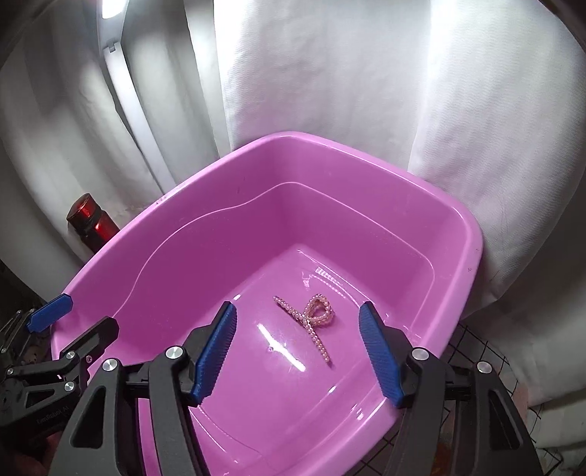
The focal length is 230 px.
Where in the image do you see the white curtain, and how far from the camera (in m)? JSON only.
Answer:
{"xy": [373, 69], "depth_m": 0.182}

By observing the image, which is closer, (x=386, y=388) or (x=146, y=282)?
(x=386, y=388)

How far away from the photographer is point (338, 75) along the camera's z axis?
0.201m

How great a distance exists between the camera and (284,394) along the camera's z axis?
0.789 ft

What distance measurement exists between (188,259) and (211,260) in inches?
1.31

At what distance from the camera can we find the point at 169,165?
0.389m

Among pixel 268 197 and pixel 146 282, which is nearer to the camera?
pixel 146 282

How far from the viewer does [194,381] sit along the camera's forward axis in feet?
0.202

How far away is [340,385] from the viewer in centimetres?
24.0

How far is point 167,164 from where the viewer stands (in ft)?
1.254

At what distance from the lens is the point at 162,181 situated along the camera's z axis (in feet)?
1.247

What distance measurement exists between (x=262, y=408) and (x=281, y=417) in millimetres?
26

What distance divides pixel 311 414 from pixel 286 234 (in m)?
0.256

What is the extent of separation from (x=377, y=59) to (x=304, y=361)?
354 millimetres

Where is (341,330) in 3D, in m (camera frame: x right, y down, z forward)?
(0.064, 0.121, 0.287)

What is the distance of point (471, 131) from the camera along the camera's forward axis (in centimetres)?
11.1

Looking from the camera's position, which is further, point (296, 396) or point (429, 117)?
point (296, 396)

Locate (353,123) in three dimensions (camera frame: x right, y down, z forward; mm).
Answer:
(68, -133, 241)
